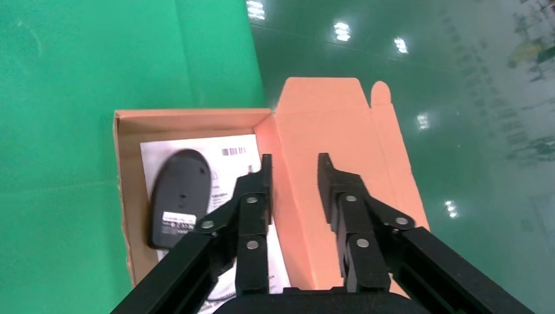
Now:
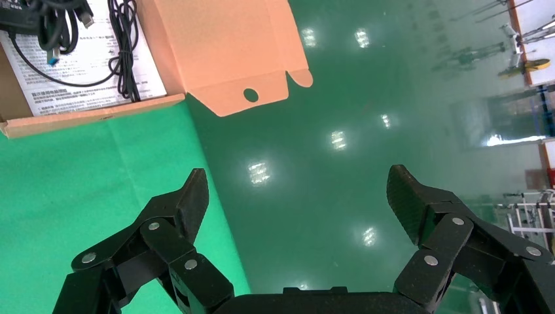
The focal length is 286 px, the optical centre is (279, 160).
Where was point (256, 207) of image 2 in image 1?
out of view
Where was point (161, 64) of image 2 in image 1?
[290, 261]
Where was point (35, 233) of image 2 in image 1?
out of view
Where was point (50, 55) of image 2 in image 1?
hidden
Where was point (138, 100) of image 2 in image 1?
hidden
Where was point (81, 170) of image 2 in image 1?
out of view
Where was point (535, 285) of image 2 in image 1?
on the gripper
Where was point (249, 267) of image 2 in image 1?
out of view
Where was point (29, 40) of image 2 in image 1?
hidden
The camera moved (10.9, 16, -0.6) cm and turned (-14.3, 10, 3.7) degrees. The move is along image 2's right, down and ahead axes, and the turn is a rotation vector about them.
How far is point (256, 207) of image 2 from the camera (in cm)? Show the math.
Match in image 1: out of view, so can't triangulate
Estimated depth ≈ 48.2 cm
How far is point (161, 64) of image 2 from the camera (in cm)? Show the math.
Match in image 1: (290, 261)
Lens distortion: small
Corrected for the turn = (290, 261) rotated by (14.3, -10, -3.7) degrees = (244, 187)
Shift in y = 187 - 64 = 123 px
Pixels from centre = 187 - 160 = 27 px
Depth = (focal length × move down - pixels from centre × move ahead) / shift = (286 × 16 - 27 × (-0.6)) / 123 = (4576 - (-16.2)) / 123 = 4592.2 / 123 = 37.3 cm
